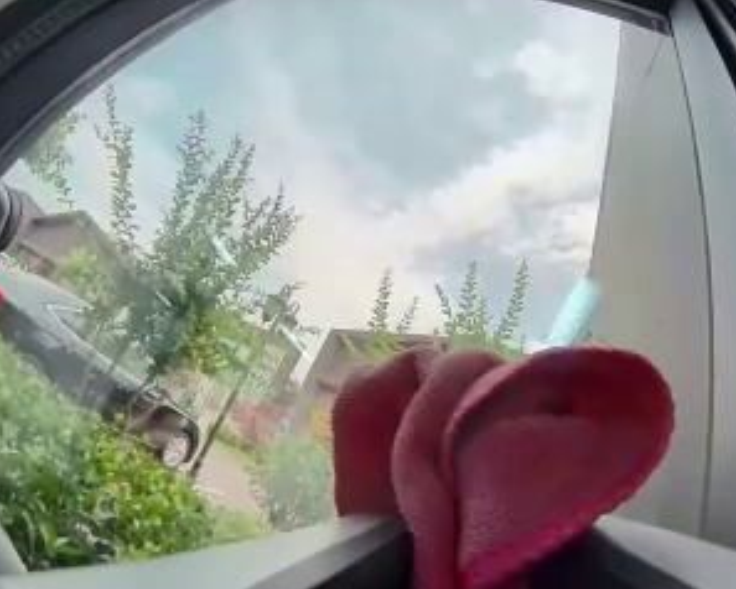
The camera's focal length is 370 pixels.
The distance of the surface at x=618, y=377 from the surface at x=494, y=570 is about 2.0 in.
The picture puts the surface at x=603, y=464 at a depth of 2.5 in.
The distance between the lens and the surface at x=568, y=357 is 3.1 in.
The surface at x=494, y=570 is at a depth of 2.5 in.
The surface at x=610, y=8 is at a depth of 15.0 in.
